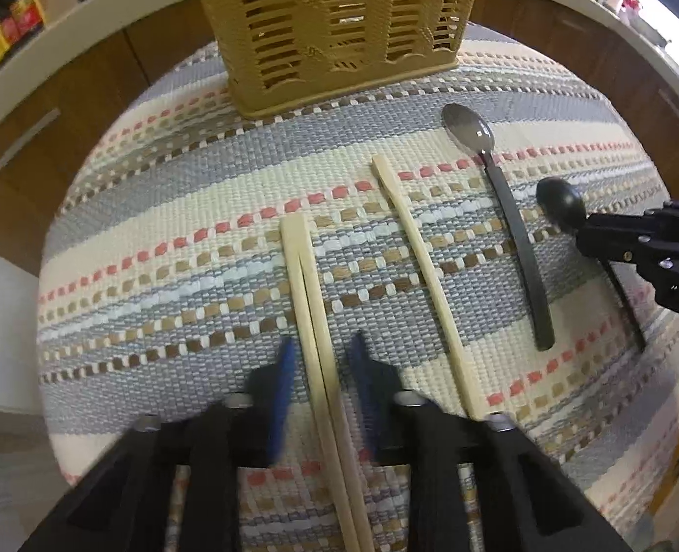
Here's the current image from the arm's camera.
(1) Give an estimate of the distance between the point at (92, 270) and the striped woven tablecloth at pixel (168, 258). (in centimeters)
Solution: About 6.2 centimeters, straight-line.
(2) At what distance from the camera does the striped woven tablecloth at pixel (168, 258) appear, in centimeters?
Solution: Maybe 14.5 centimeters.
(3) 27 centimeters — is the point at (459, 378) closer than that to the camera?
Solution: Yes
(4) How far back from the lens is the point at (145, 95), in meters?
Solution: I'd estimate 0.194 meters.
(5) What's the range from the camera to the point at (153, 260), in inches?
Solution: Estimated at 5.7 inches.
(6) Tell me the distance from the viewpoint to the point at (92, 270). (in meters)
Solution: It's 0.143 meters away.
